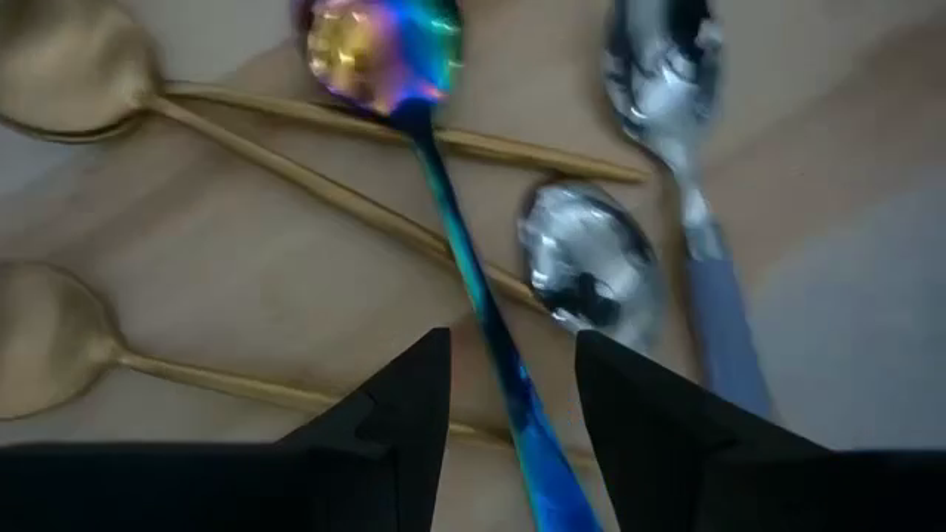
**If you average the pixel positions of the gold spoon at <80, 86> and the iridescent spoon at <382, 43>, is the result to the right or left of the iridescent spoon at <382, 43>?
A. left B. right**
A.

**Which would survive longer if the image were gradually cropped from the left: the silver spoon at <593, 268> or the iridescent spoon at <382, 43>?
A. the iridescent spoon B. the silver spoon**
B.

**Of the two upright gridlines in a rule-of-thirds overlay, which one, left or right, is closer to the gold spoon at <80, 86>?
A. left B. right**
A.

**When a scanner sweeps this picture from top to bottom, does it reach the silver spoon at <593, 268> earlier than the gold spoon at <80, 86>?
A. yes B. no**
B.

